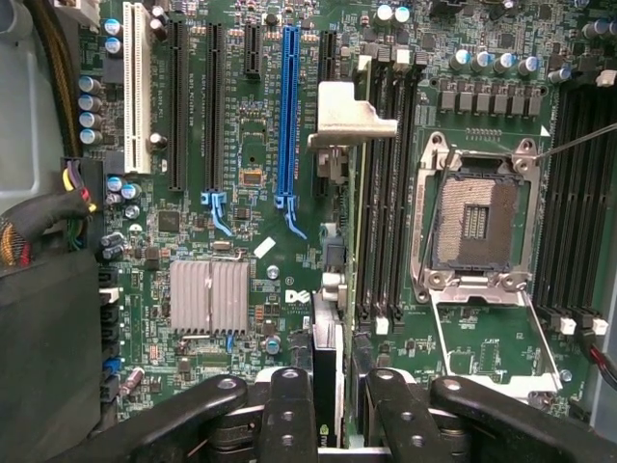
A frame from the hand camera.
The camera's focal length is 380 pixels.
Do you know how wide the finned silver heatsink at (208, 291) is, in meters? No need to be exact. Somewhere near 0.04m.
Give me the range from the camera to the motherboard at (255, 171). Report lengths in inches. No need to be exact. It's roughly 9in from the lens.
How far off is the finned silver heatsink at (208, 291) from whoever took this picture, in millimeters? It's 222mm away.
